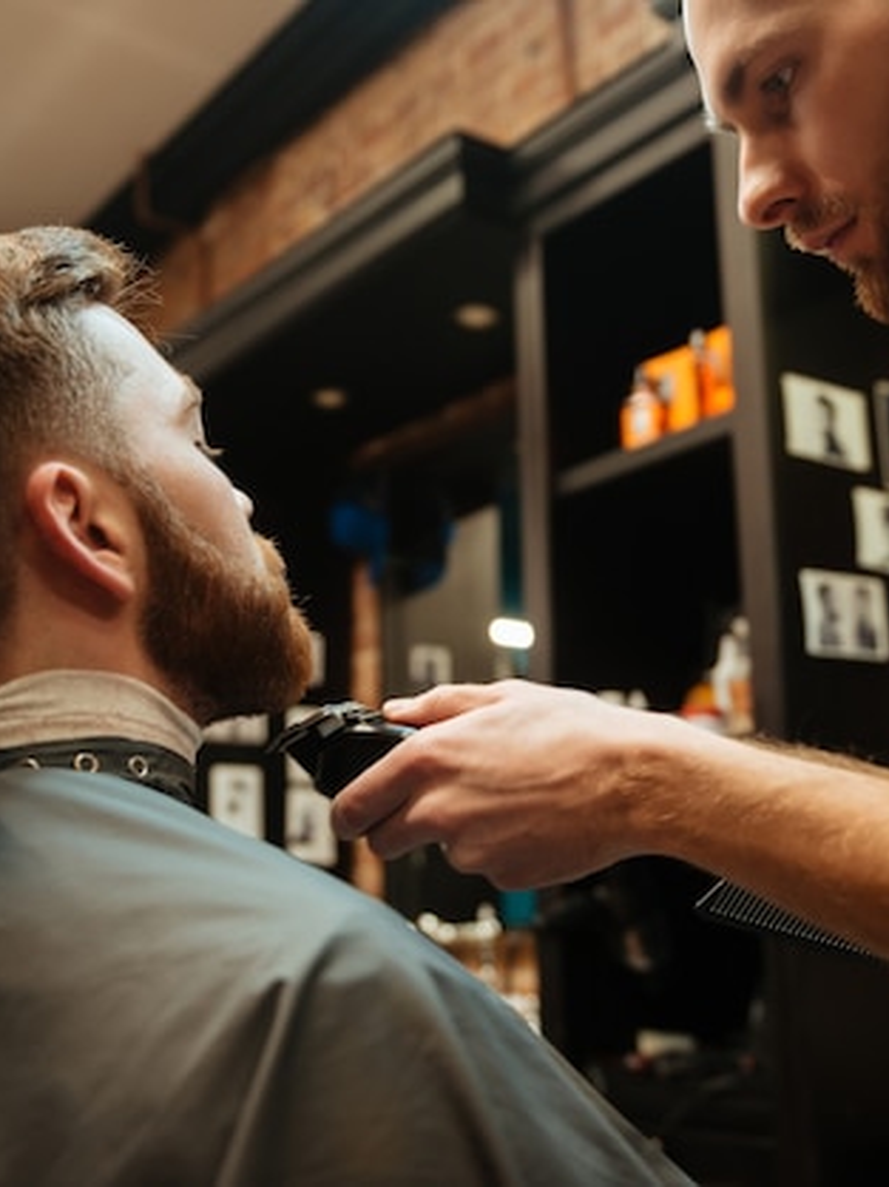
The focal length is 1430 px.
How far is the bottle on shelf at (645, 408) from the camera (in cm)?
270.5
